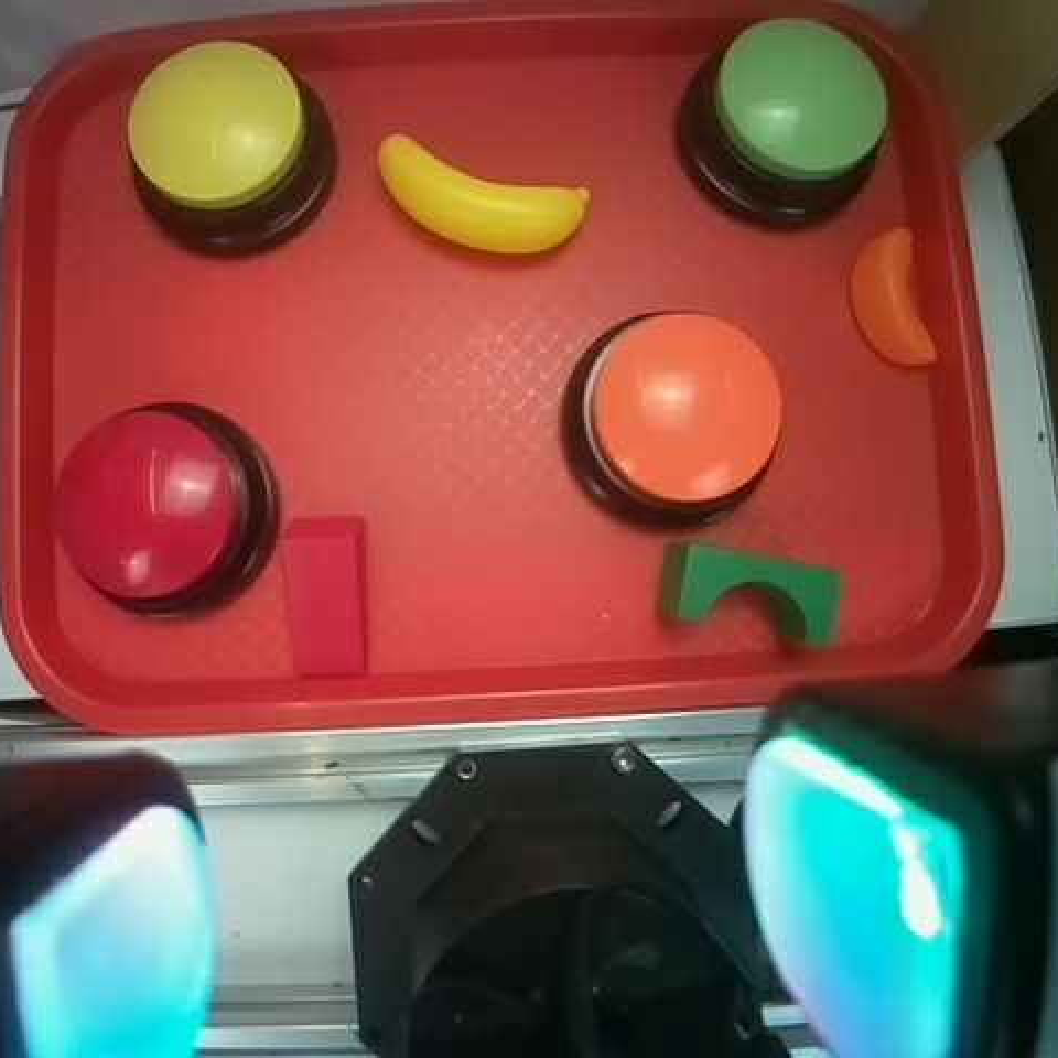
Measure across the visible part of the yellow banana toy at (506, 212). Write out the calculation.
True span ≈ 8.5 cm
Edge pixels: (382, 175), (574, 232)
Span in the image = sqrt((574 - 382)^2 + (232 - 175)^2) = 200 px
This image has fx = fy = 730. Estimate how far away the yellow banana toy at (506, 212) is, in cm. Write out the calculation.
Depth = focal length * true span / span in the image = 730 * 8.5 / 200 = 31.0 cm
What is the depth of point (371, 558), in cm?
30.0
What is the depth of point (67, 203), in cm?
31.0
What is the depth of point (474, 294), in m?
0.309
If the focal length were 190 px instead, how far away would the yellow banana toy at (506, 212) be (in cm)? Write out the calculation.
Depth = focal length * true span / span in the image = 190 * 8.5 / 200 = 8.1 cm
